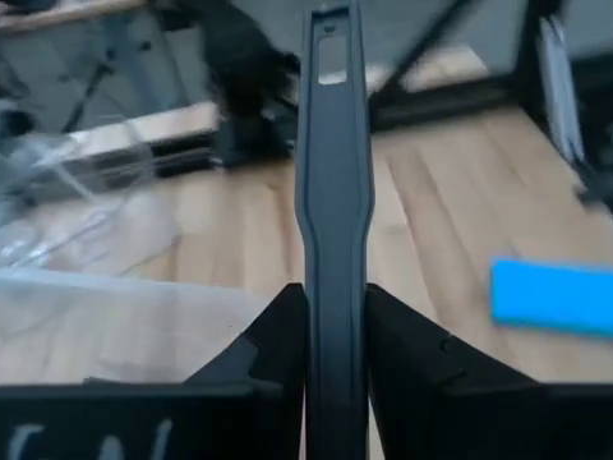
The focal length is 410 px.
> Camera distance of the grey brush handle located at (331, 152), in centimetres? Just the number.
11.3
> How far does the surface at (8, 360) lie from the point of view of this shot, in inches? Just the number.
16.6
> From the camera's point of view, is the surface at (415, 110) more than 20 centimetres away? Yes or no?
yes
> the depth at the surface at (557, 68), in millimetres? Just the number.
483
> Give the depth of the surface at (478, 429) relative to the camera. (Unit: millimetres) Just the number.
48
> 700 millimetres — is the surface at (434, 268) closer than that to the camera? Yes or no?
yes
